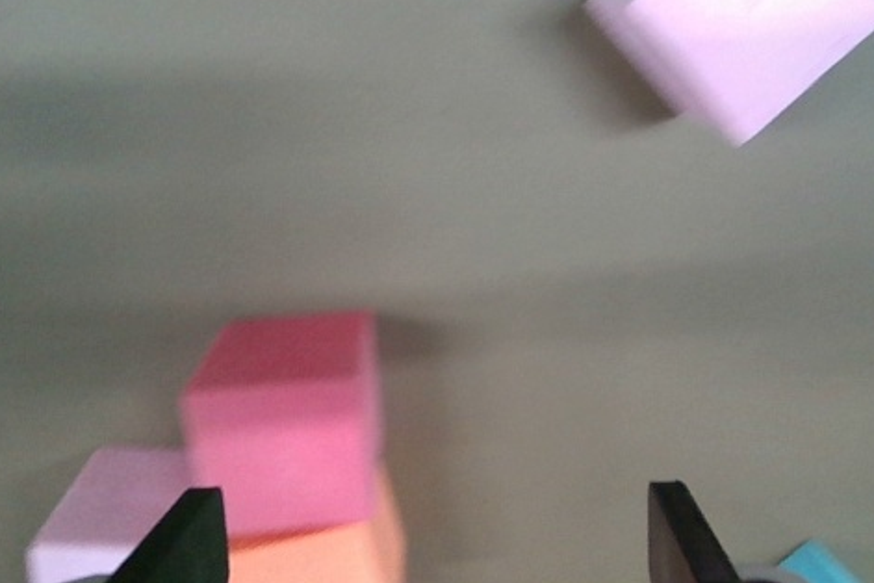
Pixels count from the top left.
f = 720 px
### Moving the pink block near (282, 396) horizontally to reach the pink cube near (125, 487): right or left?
Left

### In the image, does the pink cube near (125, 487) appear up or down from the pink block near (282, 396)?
Down

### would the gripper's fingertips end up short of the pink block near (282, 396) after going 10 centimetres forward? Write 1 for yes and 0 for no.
0

